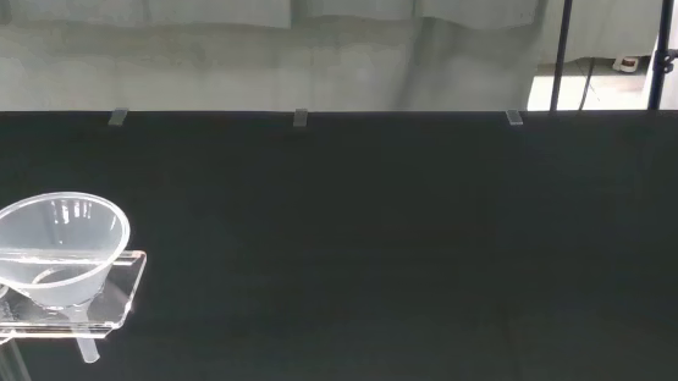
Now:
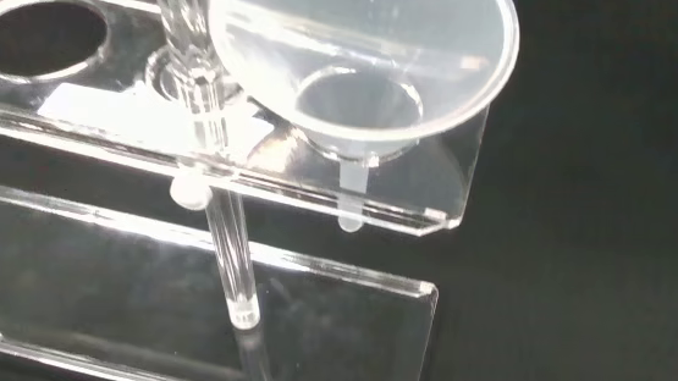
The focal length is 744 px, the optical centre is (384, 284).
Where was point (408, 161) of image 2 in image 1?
[96, 303]
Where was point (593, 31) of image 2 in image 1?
[285, 234]
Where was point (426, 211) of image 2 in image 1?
[106, 324]
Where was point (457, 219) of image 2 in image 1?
[122, 324]
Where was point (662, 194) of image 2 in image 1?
[334, 320]
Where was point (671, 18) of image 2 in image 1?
[336, 218]
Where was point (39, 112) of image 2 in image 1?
out of view
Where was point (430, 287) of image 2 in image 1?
out of view
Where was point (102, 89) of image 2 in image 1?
out of view
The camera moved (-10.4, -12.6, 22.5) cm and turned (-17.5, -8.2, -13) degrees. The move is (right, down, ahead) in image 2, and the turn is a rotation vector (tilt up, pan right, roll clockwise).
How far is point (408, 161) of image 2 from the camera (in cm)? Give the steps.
In image 1: (96, 303)
Lens distortion: small
Corrected for the turn = (96, 303) rotated by (17.5, 8.2, 13) degrees = (230, 21)
Disparity in x = 230 - 408 = -178 px
Pixels from centre = 230 - 384 = -154 px
Depth = (focal length * move right - pixels from centre * move ahead) / disparity = (744 * (-10.4) - (-154) * 22.5) / (-178) = (-7737.6 - (-3465)) / (-178) = -4272.6 / (-178) = 24.0 cm
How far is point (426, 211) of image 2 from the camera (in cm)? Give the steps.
In image 1: (106, 324)
Lens distortion: small
Corrected for the turn = (106, 324) rotated by (17.5, 8.2, 13) degrees = (237, 45)
Disparity in x = 237 - 426 = -189 px
Pixels from centre = 237 - 384 = -147 px
Depth = (focal length * move right - pixels from centre * move ahead) / disparity = (744 * (-10.4) - (-147) * 22.5) / (-189) = (-7737.6 - (-3307.5)) / (-189) = -4430.1 / (-189) = 23.4 cm
